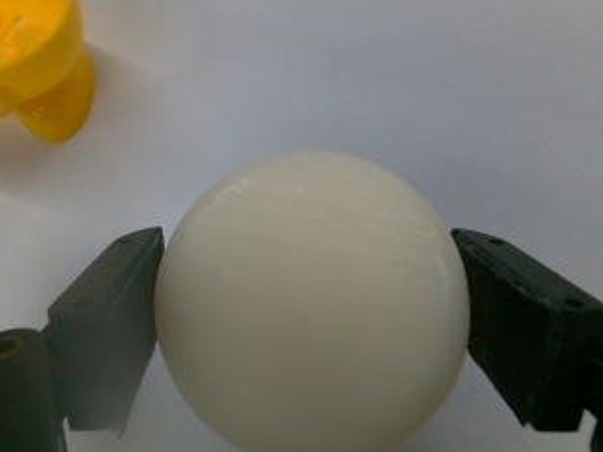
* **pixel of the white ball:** (311,301)
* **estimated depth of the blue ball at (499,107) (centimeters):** blue ball not visible
